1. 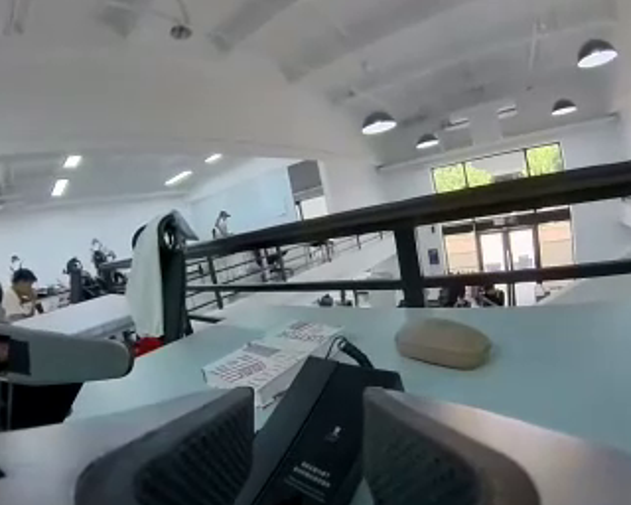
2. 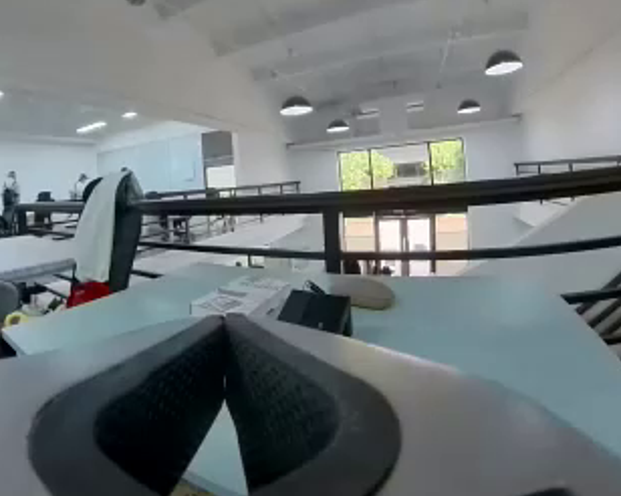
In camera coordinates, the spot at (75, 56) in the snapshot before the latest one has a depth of two hundred forty-five centimetres.
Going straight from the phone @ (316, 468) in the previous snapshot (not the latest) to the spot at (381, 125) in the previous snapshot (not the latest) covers four hundred sixty-two centimetres.
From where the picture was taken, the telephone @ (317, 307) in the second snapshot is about sixty-one centimetres away.
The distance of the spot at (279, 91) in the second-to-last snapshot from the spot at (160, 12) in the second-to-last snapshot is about two hundred forty-three centimetres.
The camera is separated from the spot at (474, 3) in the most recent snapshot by three hundred sixty-four centimetres.
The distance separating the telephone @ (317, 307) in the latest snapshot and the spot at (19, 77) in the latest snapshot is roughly three hundred eighty-two centimetres.
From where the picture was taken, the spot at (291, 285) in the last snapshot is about ninety-eight centimetres away.
